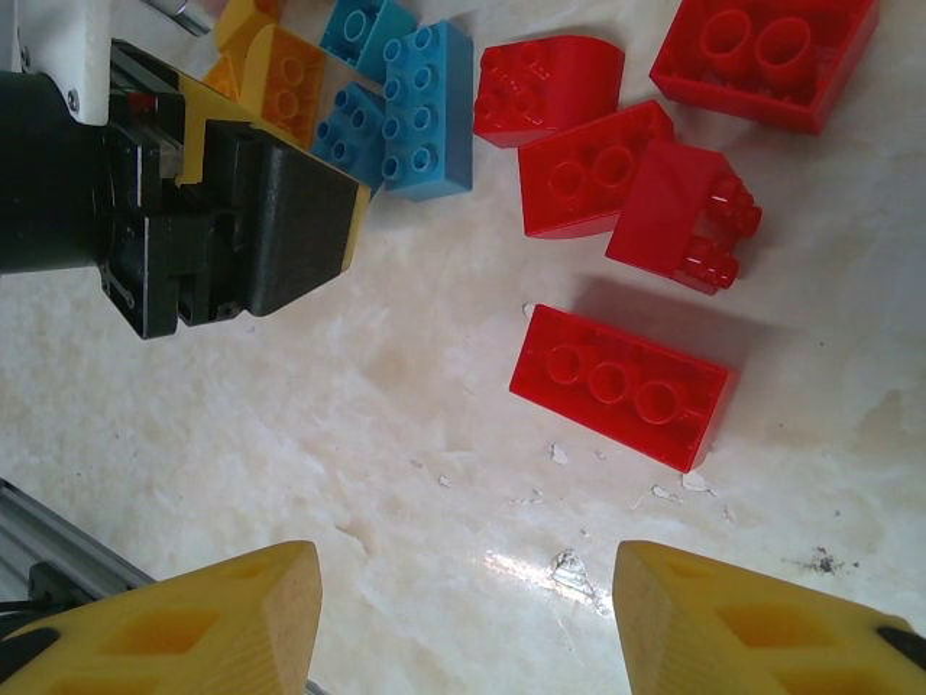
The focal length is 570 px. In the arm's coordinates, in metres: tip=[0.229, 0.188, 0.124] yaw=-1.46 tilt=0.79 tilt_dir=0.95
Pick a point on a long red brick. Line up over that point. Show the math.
Long red brick: at (622, 384)
Spot straight below the gripper: (675, 475)
Offset right in the picture ≈ -0.010 m
Offset up in the picture ≈ 0.029 m
Picture right, in the arm's axes = (cos(yaw), sin(yaw)) = (cos(-1.46), sin(-1.46)) = (0.111, -0.994)
Picture up, in the arm's axes = (-sin(yaw), cos(yaw)) = (0.994, 0.111)
Move = offset right × picture right + offset up × picture up = -0.010 × (0.111, -0.994) + 0.029 × (0.994, 0.111) = (0.028, 0.013) m
Goal = tip + move = (0.229, 0.188) + (0.028, 0.013) = (0.257, 0.201) m
Length of the move = √(0.028² + 0.013²) = 0.031 m
Lined up before moving (within 0.02 m)? 0.031 ≥ 0.02, so no
